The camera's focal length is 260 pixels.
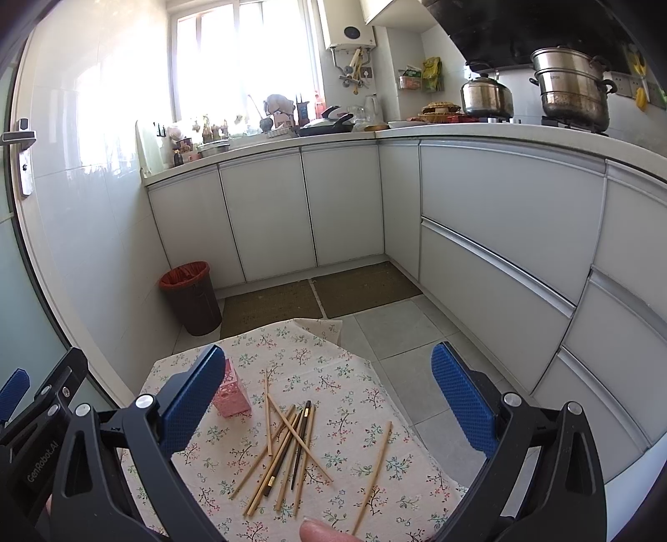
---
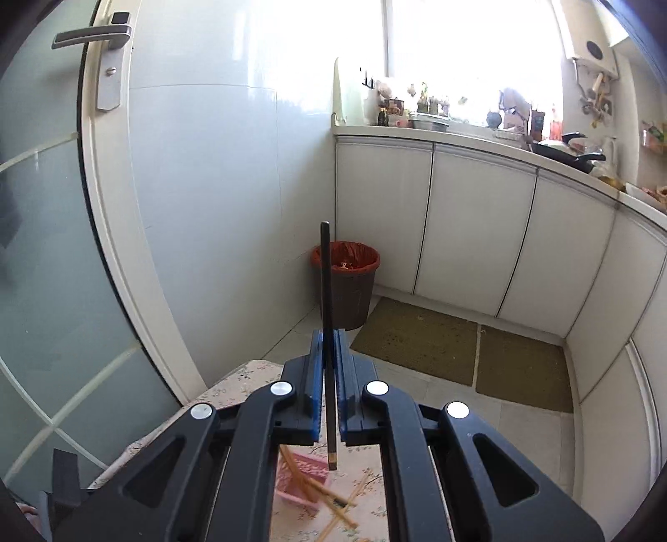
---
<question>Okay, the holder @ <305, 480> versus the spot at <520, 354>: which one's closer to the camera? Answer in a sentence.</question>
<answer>Between the holder @ <305, 480> and the spot at <520, 354>, the one more in the foreground is the holder @ <305, 480>.</answer>
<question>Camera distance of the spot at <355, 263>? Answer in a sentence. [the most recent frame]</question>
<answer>In camera coordinates, the spot at <355, 263> has a depth of 42.4 in.</answer>
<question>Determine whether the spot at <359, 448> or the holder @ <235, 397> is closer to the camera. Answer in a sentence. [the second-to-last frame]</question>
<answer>Of the spot at <359, 448> and the holder @ <235, 397>, the shallower in depth is the spot at <359, 448>.</answer>
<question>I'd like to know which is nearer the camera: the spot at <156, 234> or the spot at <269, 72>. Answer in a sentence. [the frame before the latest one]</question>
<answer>Weighing the spot at <156, 234> against the spot at <269, 72> for camera distance, the nearer is the spot at <156, 234>.</answer>
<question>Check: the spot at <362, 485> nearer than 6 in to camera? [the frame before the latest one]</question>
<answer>No</answer>
